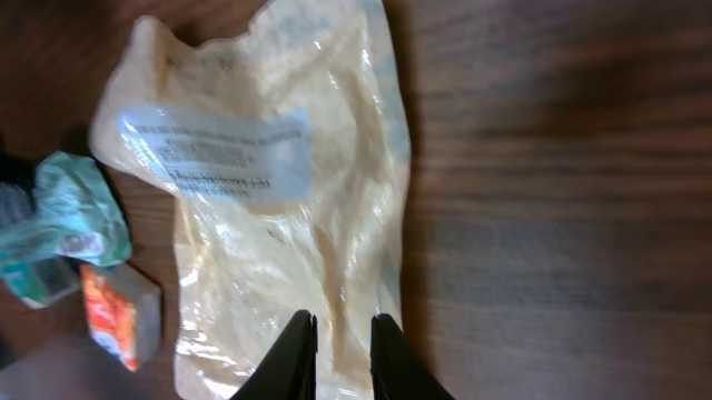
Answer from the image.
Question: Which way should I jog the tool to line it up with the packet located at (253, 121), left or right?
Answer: Left!

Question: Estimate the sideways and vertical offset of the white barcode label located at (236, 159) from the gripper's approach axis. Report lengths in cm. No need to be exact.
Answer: It's 4 centimeters to the left and 3 centimeters up.

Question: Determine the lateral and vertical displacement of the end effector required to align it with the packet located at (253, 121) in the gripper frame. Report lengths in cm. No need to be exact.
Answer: In the gripper's own frame, pointing the fingers straight at the packet located at (253, 121) calls for a shift of 4 centimeters to the left and 4 centimeters up.

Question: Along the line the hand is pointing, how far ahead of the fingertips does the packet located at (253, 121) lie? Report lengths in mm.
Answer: 59 millimeters ahead.

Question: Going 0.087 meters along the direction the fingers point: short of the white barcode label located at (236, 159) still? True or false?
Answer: false

